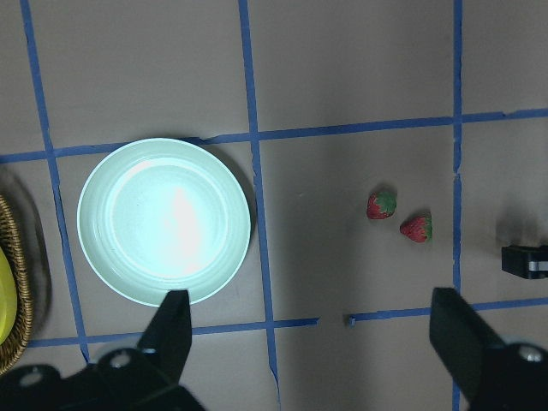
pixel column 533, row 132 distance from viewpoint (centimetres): 47.4
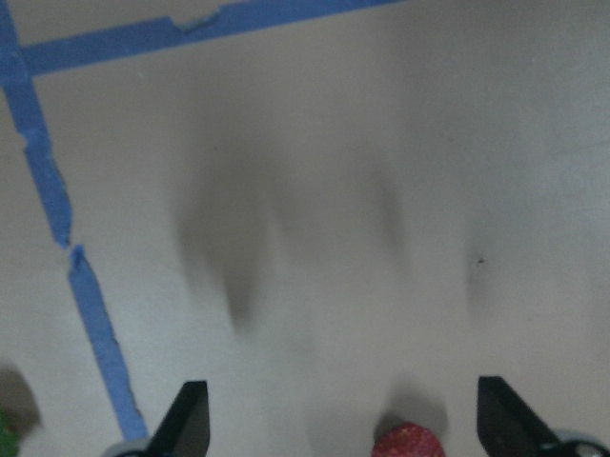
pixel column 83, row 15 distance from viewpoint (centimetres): 14.5
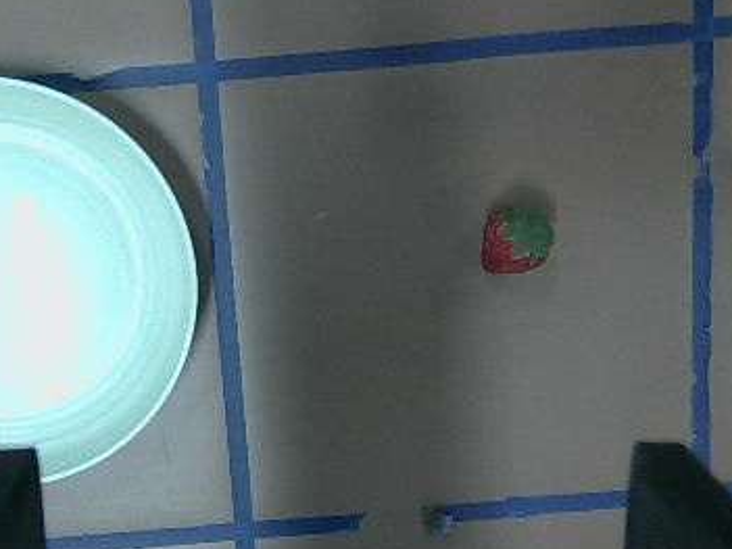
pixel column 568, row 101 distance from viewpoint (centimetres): 48.0
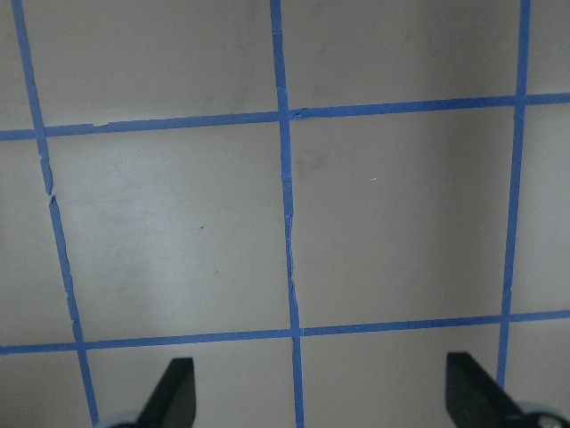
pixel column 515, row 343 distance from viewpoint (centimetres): 47.8
